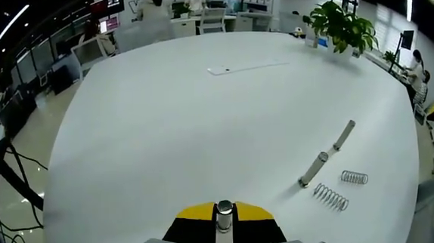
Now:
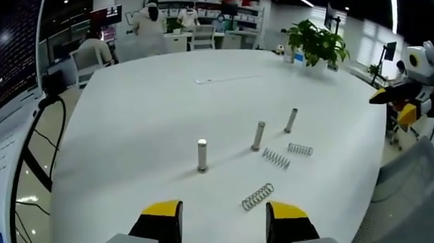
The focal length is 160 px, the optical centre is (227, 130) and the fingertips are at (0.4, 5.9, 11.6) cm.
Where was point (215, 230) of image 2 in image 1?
out of view
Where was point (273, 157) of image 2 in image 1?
[326, 195]
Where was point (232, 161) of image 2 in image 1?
[280, 205]
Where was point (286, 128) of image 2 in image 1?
[335, 144]
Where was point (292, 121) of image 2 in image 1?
[346, 136]
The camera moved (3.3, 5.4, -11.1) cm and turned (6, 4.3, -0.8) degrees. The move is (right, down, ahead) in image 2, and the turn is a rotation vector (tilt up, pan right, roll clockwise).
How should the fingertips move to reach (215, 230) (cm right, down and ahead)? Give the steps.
In image 1: out of view, so can't triangulate
Depth ≈ 17.0 cm
Right of the camera ≈ -1.5 cm
Down from the camera ≈ 12.5 cm
Offset = (right, down, depth) - fingertips = (-1.5, 12.5, 17.0) - (0.4, 5.9, 11.6) = (-1.9, 6.6, 5.4) cm
Between the fingers? no
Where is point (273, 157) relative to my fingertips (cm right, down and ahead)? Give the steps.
In image 1: (326, 195)
Lens distortion: too large to triangulate
Depth ≈ 28.0 cm
Right of the camera ≈ 8.3 cm
Down from the camera ≈ 5.0 cm
Offset = (right, down, depth) - fingertips = (8.3, 5.0, 28.0) - (0.4, 5.9, 11.6) = (7.9, -0.9, 16.4) cm
Between the fingers? no
